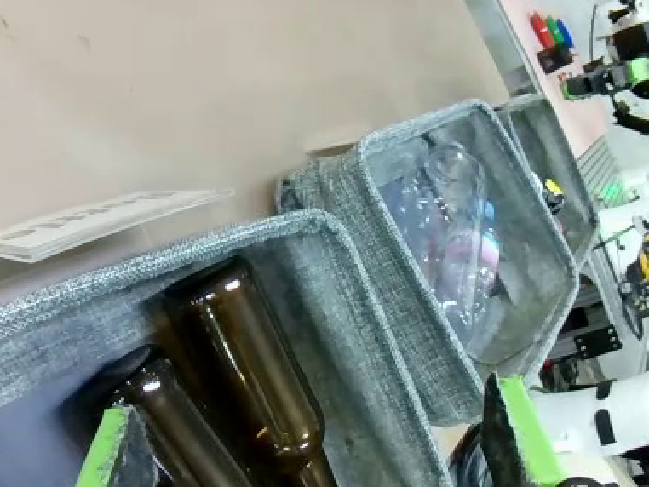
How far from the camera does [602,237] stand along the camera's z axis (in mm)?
1801

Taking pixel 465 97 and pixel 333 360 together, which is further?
pixel 465 97

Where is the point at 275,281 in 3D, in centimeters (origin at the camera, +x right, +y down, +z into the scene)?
(-3.1, 2.4, 38.8)

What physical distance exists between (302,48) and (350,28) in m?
0.114

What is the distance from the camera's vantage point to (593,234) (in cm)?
85.1

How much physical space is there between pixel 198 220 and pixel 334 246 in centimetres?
9.1

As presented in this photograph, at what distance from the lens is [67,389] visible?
0.283m

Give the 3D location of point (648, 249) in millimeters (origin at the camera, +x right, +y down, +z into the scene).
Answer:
(1205, 21, 2089)

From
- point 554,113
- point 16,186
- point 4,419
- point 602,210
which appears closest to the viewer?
point 4,419

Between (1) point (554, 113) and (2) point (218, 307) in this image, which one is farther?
(1) point (554, 113)

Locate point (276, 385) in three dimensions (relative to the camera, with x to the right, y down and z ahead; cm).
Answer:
(-2.6, 7.8, 33.2)

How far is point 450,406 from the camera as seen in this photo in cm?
40.6

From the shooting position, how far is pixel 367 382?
38.0 centimetres

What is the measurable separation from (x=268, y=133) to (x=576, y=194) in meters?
0.610

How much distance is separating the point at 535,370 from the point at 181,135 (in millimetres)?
318

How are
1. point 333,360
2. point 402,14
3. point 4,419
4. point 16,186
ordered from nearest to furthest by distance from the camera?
point 4,419
point 16,186
point 333,360
point 402,14

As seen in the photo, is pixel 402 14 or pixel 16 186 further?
pixel 402 14

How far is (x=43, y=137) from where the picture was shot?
32.0 centimetres

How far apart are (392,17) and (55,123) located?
52.6 cm

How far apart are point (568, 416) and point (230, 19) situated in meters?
0.742

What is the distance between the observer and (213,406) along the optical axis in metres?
0.338

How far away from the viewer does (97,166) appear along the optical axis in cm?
34.5

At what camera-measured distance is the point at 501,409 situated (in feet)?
0.420
